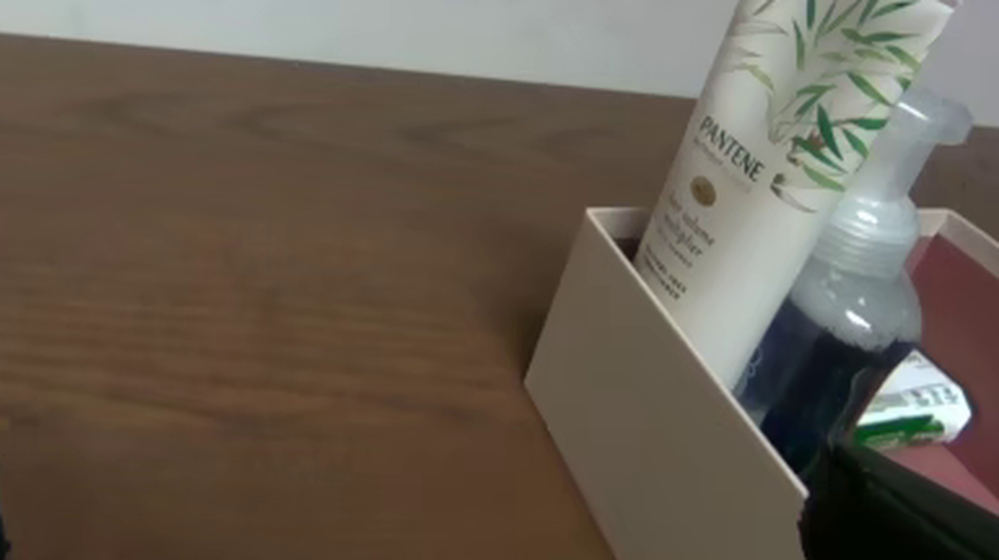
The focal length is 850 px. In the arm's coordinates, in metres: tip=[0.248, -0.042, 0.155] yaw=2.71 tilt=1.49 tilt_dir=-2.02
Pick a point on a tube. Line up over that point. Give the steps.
Tube: at (844, 6)
Spot straight below the gripper: below the picture
Error right in the picture: about 0.121 m
Error up in the picture: about 0.157 m
Picture right, in the arm's axes = (cos(yaw), sin(yaw)) = (cos(2.71), sin(2.71)) = (-0.908, 0.418)
Picture up, in the arm's axes = (-sin(yaw), cos(yaw)) = (-0.418, -0.908)
Move = error right * picture right + error up * picture up = 0.121 * (-0.908, 0.418) + 0.157 * (-0.418, -0.908) = (-0.175, -0.092) m
Target = tip + move = (0.248, -0.042) + (-0.175, -0.092) = (0.073, -0.134) m
Length of the move = sqrt((-0.175)^2 + (-0.092)^2) = 0.198 m
Lined up before the move (within 0.02 m)? 0.198 >= 0.02, so no
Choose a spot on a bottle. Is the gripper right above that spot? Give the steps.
Bottle: at (844, 333)
Spot straight below the gripper: below the picture
Error right in the picture: about 0.168 m
Error up in the picture: about 0.149 m
Picture right, in the arm's axes = (cos(yaw), sin(yaw)) = (cos(2.71), sin(2.71)) = (-0.908, 0.418)
Picture up, in the arm's axes = (-sin(yaw), cos(yaw)) = (-0.418, -0.908)
Move = error right * picture right + error up * picture up = 0.168 * (-0.908, 0.418) + 0.149 * (-0.418, -0.908) = (-0.215, -0.065) m
Target = tip + move = (0.248, -0.042) + (-0.215, -0.065) = (0.033, -0.107) m
Length of the move = sqrt((-0.215)^2 + (-0.065)^2) = 0.225 m
Lined up (within 0.02 m)? 0.225 >= 0.02, so no
